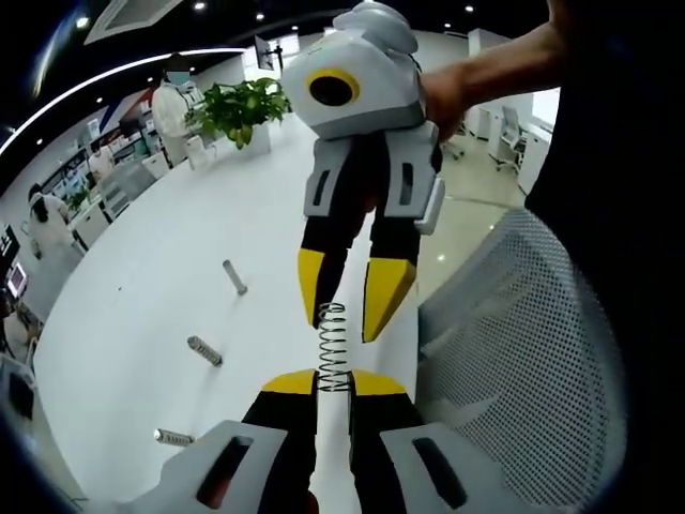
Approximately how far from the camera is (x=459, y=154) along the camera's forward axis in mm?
2722

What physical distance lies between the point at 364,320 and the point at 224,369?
0.203m

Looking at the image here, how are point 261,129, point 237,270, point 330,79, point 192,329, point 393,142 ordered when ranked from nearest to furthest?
point 330,79, point 393,142, point 192,329, point 237,270, point 261,129

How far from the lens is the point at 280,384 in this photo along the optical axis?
0.275ft

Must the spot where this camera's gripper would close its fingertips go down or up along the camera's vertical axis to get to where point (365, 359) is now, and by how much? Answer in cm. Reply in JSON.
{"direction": "down", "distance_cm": 3.9}

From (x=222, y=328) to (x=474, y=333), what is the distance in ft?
0.969

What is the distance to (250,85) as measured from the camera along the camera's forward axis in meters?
0.532

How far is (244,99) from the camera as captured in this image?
54.4 centimetres

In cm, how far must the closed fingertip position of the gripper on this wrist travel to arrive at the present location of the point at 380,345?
13.0

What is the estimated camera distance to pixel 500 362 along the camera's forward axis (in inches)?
5.68

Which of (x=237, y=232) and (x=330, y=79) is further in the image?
(x=237, y=232)

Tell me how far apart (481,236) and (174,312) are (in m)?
1.884

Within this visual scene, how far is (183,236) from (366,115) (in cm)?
48.8

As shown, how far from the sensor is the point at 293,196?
0.475 metres

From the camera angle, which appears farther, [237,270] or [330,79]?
[237,270]

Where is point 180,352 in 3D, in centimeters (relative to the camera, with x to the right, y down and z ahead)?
(-21.2, 11.7, 23.8)

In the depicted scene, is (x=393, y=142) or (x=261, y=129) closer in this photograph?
(x=393, y=142)

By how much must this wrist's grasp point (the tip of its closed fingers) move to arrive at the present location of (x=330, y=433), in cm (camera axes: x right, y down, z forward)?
(-1.0, 10.0, 5.9)

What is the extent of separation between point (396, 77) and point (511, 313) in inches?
7.37

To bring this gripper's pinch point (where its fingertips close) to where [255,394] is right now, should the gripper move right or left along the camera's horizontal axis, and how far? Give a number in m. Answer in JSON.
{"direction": "left", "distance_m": 0.091}

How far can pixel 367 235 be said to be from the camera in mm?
361

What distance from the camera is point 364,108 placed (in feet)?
0.338

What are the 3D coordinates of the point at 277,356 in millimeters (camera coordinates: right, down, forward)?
(-66, 100, 235)

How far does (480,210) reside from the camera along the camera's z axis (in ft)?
5.738

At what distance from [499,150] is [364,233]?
3.343 meters

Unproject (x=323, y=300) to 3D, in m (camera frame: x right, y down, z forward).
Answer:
(-0.008, 0.021, 0.139)

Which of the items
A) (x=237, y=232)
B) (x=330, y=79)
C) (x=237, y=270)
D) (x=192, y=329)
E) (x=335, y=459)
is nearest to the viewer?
(x=330, y=79)
